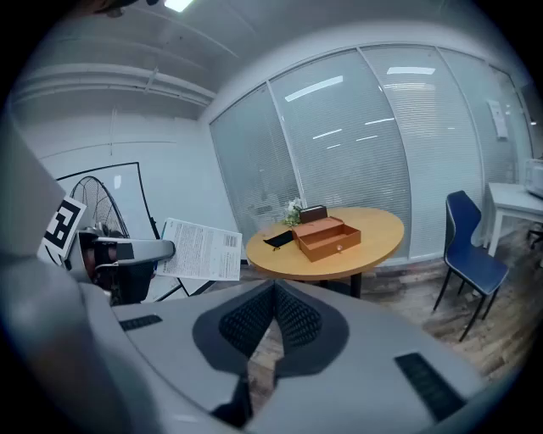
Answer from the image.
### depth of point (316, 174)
Roughly 122.1 cm.

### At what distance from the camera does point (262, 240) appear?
It's about 83.7 cm away.

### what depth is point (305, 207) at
Somewhere near 136.0 cm.

